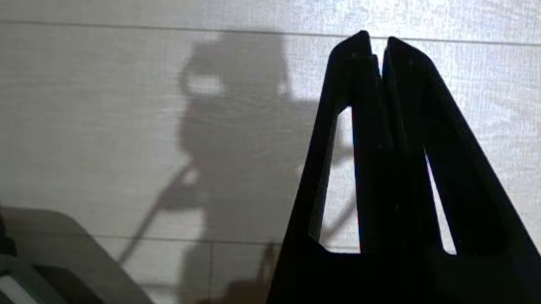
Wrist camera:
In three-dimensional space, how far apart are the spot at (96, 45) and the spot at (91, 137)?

8.4cm.

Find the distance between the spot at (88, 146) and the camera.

59.8cm.

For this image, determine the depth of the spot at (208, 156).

58.9cm.

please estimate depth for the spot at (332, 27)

56.4cm.

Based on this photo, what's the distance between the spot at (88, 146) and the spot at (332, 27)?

24.6cm.

